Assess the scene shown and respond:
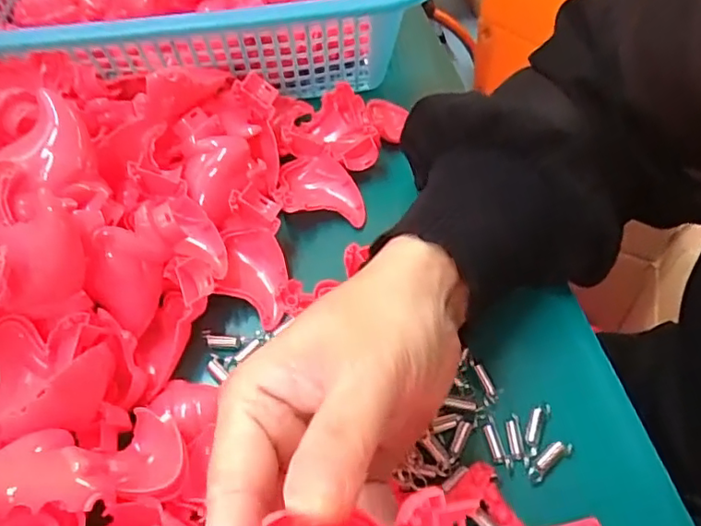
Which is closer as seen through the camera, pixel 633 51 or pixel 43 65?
pixel 633 51

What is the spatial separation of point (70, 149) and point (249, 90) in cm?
12.0

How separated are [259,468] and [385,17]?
0.943 ft

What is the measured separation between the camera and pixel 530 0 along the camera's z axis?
3.209ft

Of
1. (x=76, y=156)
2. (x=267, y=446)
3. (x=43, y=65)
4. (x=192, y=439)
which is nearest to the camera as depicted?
(x=267, y=446)

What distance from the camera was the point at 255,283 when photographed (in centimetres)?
33.2

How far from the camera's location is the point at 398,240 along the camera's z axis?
24.2 centimetres

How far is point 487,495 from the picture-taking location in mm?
252

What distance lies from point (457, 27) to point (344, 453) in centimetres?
167.1

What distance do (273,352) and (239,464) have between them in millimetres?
40

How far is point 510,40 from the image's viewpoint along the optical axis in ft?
3.348

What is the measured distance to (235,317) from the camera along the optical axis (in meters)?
0.333

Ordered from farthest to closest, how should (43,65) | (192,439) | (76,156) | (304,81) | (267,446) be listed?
1. (304,81)
2. (43,65)
3. (76,156)
4. (192,439)
5. (267,446)

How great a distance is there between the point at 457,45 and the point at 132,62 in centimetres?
144.1

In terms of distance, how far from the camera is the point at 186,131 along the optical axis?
342mm

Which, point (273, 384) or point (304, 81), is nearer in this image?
point (273, 384)

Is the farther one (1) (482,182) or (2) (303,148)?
(2) (303,148)

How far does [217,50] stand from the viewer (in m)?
0.381

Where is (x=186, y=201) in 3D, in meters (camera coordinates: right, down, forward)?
(-0.092, -0.035, 0.327)

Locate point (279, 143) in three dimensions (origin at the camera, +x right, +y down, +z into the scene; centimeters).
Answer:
(-4.8, -8.1, 39.5)

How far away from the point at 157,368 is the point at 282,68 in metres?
0.217

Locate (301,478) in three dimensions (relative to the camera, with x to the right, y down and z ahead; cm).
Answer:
(-1.2, 5.4, 14.6)

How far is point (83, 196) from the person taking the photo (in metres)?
0.299
